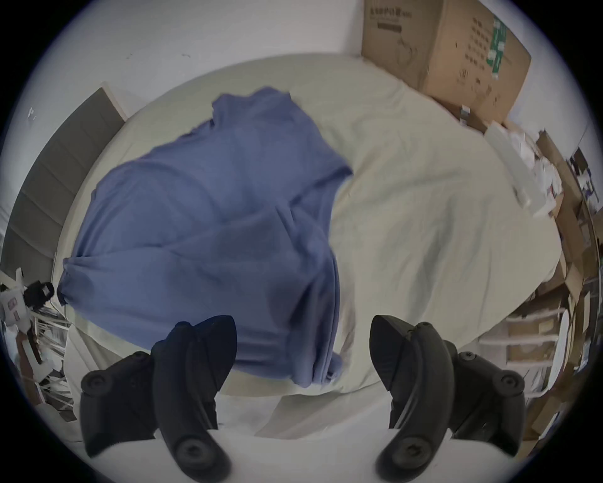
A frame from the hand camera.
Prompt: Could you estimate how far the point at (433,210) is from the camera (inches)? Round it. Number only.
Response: 7

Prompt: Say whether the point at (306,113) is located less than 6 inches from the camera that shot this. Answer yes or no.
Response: no

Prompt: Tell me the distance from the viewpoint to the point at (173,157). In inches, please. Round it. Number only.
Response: 11

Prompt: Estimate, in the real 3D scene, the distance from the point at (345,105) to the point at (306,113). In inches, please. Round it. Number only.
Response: 3

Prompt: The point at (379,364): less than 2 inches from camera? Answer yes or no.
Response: no

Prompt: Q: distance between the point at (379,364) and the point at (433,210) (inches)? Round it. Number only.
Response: 7

